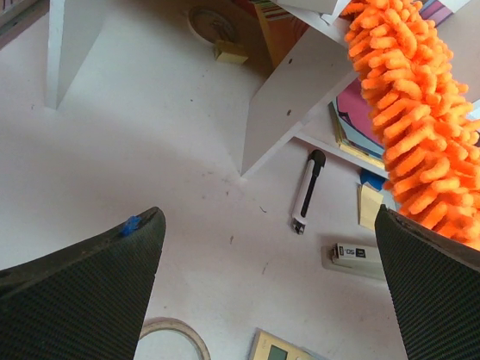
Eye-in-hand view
[INFO] the white shelf leg at (316, 71) depth along approach from fingertips: 25 cm
[INFO] the white shelf leg at (316, 71) left or right of hand: right
[INFO] the black-and-white pen approach depth from the gripper tips: 29 cm
[INFO] distance, fingertips to the calculator: 28 cm
